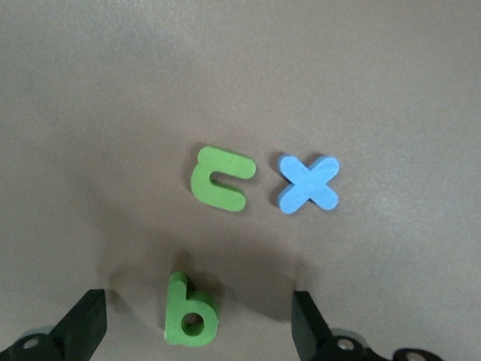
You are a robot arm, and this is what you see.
To get the blue cross over to the green c-shaped letter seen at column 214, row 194, would it have to go right or left in the image? Left
Down or up — which way should the gripper shift in the frame to approach the green c-shaped letter? Up
